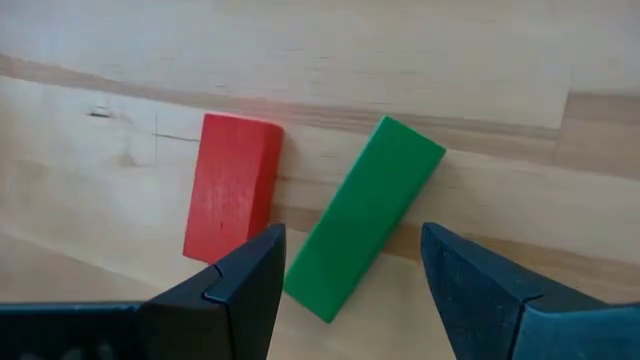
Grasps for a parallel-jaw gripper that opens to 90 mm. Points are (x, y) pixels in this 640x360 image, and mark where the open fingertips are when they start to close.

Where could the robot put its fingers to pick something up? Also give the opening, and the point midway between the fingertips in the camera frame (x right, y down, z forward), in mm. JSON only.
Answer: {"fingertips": [[186, 179], [293, 204]], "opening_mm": 54, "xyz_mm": [-39, 5, 142]}

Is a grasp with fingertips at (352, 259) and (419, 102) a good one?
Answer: No

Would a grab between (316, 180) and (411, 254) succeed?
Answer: Yes

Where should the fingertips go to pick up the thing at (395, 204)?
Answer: [[312, 186], [414, 256]]

